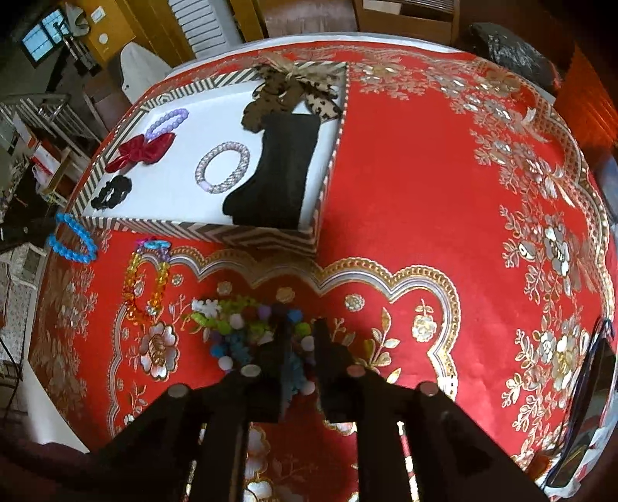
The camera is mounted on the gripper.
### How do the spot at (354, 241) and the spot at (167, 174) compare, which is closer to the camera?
spot at (354, 241)

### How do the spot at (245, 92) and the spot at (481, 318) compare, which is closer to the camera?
spot at (481, 318)

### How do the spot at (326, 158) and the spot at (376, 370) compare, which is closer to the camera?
spot at (376, 370)

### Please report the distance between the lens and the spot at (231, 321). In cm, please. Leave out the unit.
13.6

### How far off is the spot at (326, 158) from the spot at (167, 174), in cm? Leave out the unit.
17.1

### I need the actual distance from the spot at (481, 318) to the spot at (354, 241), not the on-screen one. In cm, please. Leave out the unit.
10.7

